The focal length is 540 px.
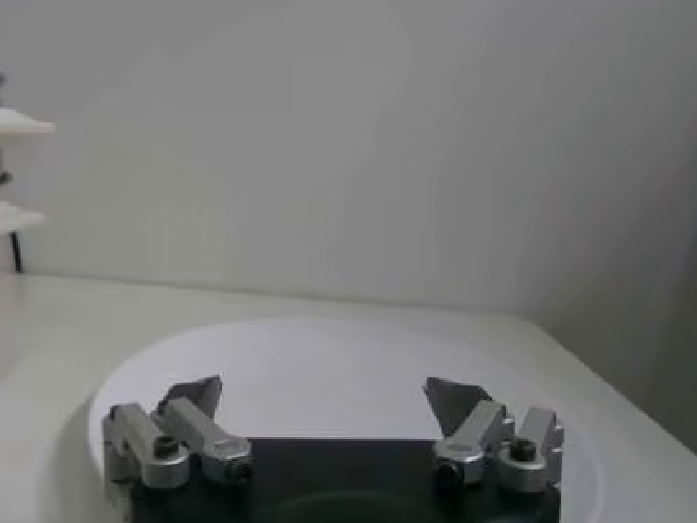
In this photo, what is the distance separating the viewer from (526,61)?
62.3cm

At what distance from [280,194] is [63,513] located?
0.436 m

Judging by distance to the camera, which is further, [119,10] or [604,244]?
[604,244]

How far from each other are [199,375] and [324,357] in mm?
112

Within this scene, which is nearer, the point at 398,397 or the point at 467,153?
the point at 398,397

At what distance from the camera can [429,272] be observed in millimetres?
680

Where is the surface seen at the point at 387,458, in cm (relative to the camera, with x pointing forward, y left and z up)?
(15.7, -1.1, -5.7)

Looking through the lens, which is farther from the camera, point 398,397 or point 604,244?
point 604,244

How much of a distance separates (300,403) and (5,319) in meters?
0.229

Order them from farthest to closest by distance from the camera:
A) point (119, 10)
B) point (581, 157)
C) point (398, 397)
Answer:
point (581, 157) → point (119, 10) → point (398, 397)

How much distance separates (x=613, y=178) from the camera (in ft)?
2.185

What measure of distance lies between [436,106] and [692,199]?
0.333 meters

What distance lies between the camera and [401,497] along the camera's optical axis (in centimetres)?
14.0

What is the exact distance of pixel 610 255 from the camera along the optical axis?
2.271ft

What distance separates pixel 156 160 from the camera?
24.27 inches

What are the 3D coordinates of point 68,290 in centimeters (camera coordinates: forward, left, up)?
(59.4, 32.4, -3.3)

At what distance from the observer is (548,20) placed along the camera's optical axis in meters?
0.613

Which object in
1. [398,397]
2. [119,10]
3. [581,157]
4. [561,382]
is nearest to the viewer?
[398,397]

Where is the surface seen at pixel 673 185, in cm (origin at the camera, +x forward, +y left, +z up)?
(67.5, -38.5, 9.1)

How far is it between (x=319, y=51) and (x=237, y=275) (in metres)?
0.279

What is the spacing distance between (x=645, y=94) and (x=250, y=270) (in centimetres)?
50.2

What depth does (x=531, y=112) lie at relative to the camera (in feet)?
2.093

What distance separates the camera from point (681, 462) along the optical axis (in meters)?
0.395
